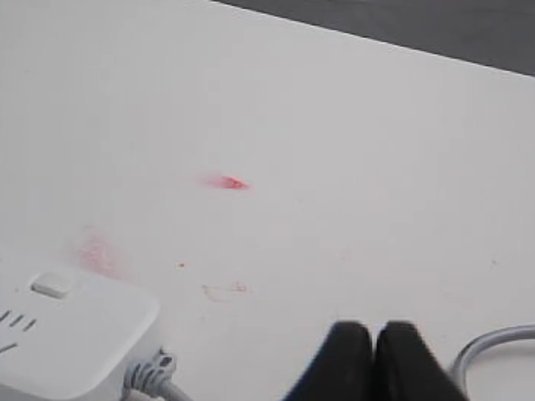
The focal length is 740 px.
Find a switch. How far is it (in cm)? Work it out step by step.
Position in the image: (55, 285)
Edges: (32, 285), (74, 285)
Size in the image = 74 - 32 = 42 px
True size ≈ 1.8 cm
Distance = focal length * true size / size in the image = 740 * 1.8 / 42 = 31.7 cm
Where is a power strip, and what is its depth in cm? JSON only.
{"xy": [27, 341], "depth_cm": 30.7}
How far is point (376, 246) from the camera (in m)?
0.443
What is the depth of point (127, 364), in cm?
31.2
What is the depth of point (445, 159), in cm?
53.7
